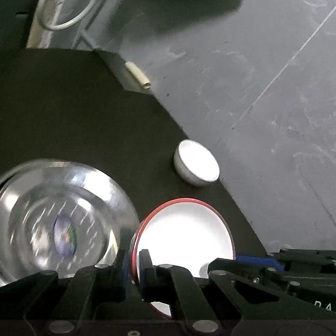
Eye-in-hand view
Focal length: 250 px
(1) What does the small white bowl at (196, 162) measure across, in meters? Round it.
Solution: I'd estimate 0.08 m.
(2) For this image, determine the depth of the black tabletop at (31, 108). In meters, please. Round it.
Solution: It's about 0.34 m away.
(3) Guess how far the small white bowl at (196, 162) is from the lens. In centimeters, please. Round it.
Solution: 39 cm, roughly.
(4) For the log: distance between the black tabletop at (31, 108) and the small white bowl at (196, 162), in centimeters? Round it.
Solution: I'd say 27 cm.
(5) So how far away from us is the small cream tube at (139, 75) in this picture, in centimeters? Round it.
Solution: Roughly 52 cm.
